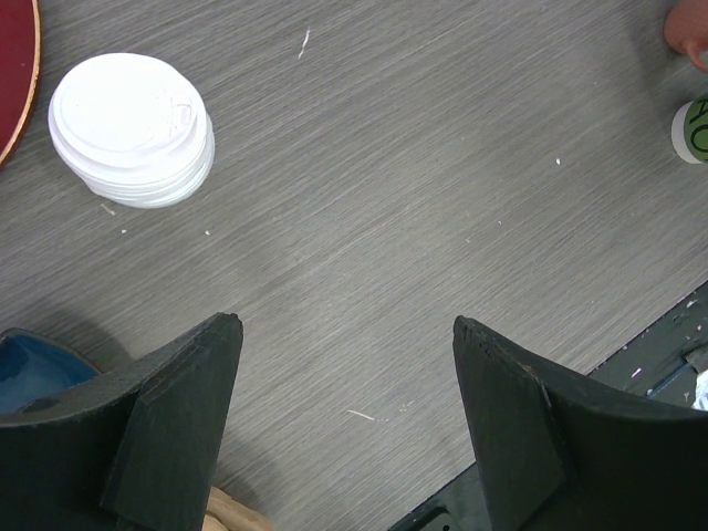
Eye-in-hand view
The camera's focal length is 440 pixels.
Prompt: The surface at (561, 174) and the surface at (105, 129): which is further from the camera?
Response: The surface at (561, 174).

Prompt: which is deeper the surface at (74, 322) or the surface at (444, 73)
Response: The surface at (444, 73).

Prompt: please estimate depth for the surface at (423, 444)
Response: 369 mm.

